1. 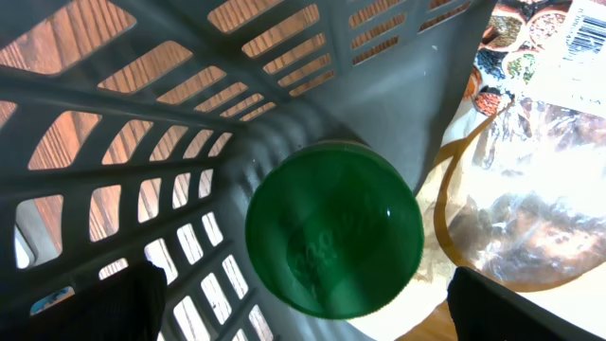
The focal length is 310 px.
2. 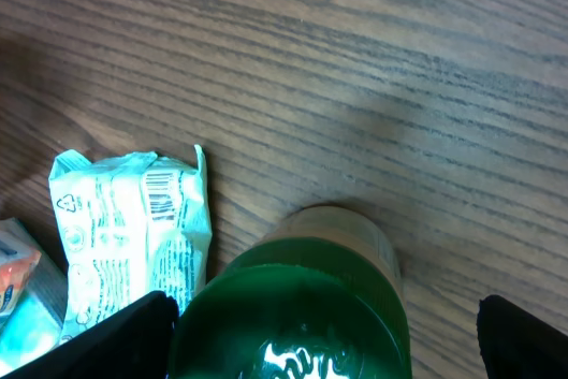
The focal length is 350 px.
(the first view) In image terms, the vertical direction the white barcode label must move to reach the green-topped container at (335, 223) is down.
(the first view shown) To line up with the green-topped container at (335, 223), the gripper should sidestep right.
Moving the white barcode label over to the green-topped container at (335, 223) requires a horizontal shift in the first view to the left.
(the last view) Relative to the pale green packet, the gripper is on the right.
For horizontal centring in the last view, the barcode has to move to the right.
